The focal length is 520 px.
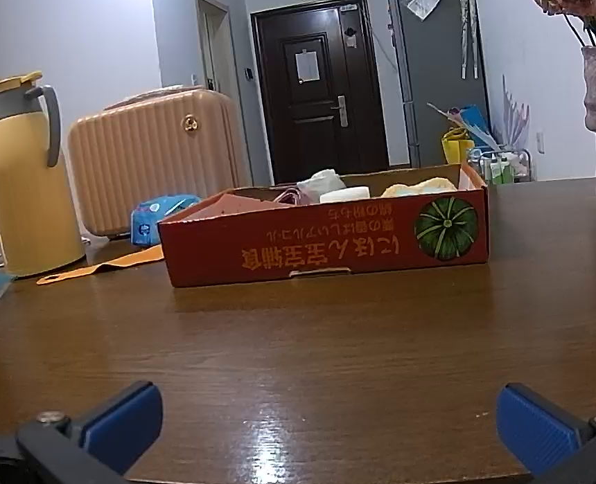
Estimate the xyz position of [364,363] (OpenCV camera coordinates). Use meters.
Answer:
(0.040, 0.074, 0.307)

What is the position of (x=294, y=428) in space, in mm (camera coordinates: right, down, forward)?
(-3, 94, 251)

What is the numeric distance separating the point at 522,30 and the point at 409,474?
2308 millimetres

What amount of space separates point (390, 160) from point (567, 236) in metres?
4.670

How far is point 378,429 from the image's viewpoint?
0.237 meters

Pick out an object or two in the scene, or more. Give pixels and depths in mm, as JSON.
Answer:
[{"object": "shallow red cardboard box", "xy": [327, 244], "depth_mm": 483}]

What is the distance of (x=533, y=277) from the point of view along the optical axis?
404mm

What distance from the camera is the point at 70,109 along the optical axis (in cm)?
313.7

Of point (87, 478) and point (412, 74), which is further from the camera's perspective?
point (412, 74)

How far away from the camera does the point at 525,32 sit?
1967mm

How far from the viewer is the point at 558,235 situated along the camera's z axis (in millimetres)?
512

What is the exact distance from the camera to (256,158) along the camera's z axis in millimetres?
4878

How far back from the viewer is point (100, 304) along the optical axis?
519mm

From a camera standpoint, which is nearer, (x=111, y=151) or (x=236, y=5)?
(x=111, y=151)

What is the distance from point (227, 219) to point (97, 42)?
3.077 m

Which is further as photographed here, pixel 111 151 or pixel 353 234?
pixel 111 151

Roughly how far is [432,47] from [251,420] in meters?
3.295

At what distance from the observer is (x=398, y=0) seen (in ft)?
10.153
